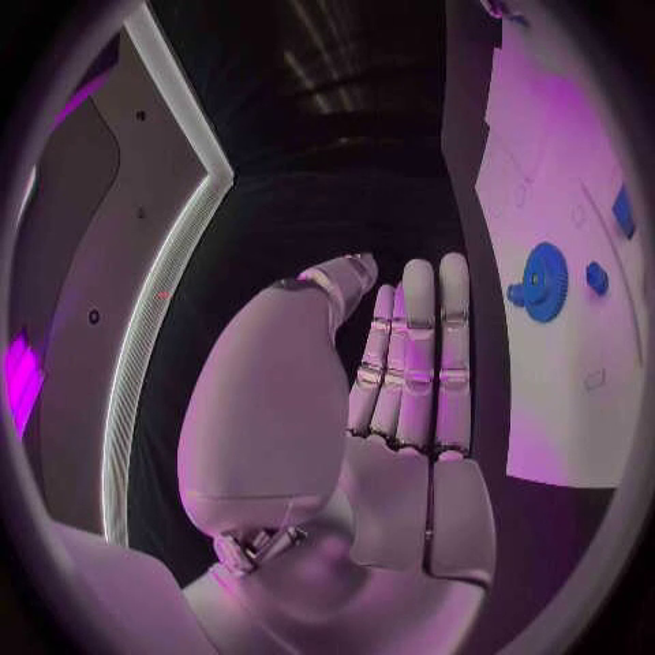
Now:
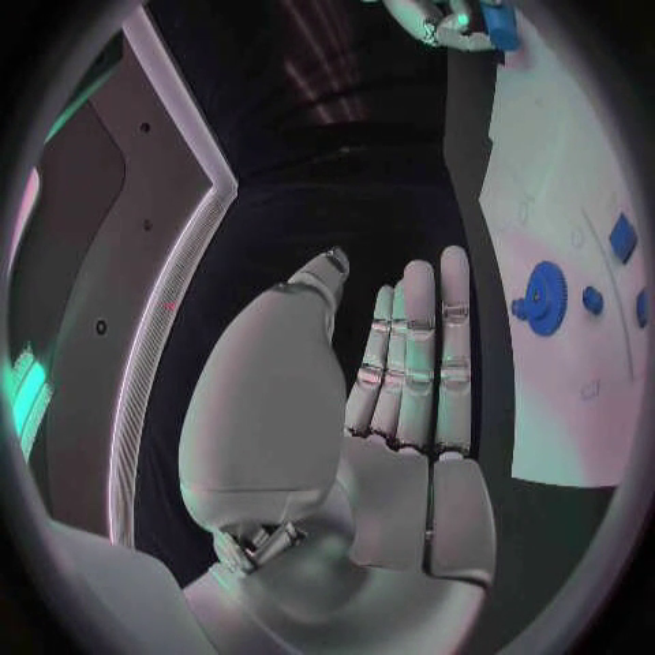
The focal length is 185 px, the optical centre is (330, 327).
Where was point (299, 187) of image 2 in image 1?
[296, 176]
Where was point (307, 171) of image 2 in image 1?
[304, 160]
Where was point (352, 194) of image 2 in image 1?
[349, 184]
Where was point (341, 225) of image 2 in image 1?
[337, 215]
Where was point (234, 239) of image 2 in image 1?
[229, 228]
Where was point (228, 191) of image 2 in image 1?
[224, 180]
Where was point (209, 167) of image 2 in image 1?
[205, 155]
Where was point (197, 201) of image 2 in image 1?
[192, 189]
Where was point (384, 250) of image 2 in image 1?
[379, 241]
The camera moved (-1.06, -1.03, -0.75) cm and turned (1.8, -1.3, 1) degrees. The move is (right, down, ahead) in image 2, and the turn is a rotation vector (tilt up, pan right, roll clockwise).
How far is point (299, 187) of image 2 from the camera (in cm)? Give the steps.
Same point in image 1: (296, 176)
Lens distortion: too large to triangulate
Estimated depth ≈ 109.0 cm
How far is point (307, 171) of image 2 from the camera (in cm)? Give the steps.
Same point in image 1: (304, 160)
Lens distortion: too large to triangulate
Estimated depth ≈ 111.4 cm
